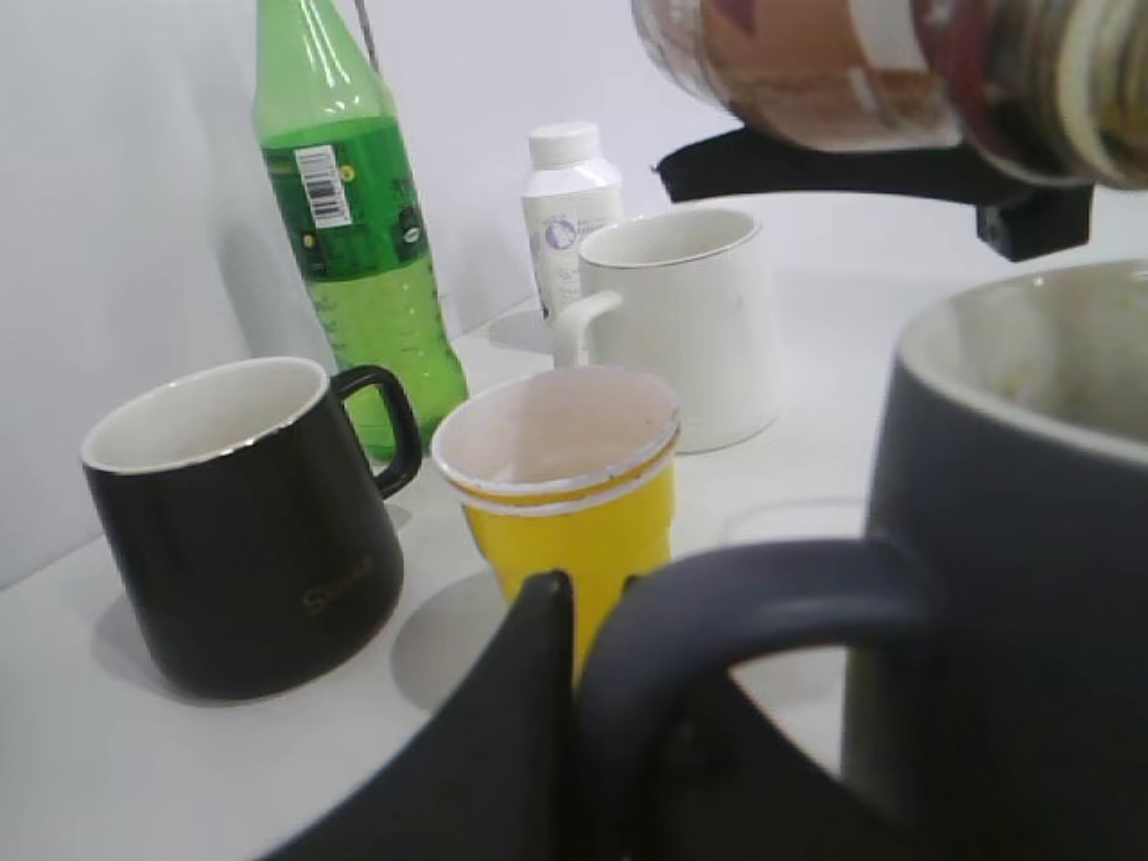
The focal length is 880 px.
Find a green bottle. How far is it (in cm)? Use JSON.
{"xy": [350, 216], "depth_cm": 38.3}
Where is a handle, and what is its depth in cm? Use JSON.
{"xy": [754, 612], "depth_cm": 7.2}
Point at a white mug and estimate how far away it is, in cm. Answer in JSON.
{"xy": [682, 323], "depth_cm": 37.4}
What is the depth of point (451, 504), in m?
0.387
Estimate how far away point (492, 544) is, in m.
0.248
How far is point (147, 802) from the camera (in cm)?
26.4
